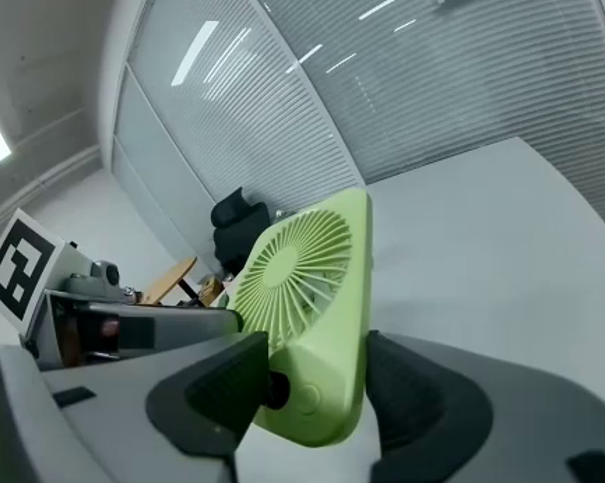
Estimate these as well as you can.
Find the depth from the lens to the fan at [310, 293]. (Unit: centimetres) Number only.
10.9

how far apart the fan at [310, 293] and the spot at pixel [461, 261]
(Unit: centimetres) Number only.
30.4

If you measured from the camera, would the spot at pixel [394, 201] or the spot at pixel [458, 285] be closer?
spot at pixel [458, 285]

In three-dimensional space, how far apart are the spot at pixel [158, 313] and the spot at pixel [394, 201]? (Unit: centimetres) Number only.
60.3

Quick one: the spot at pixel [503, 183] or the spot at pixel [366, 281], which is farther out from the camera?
spot at pixel [503, 183]

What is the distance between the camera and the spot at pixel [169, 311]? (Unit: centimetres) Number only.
11.1

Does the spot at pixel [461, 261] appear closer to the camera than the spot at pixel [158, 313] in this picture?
No.

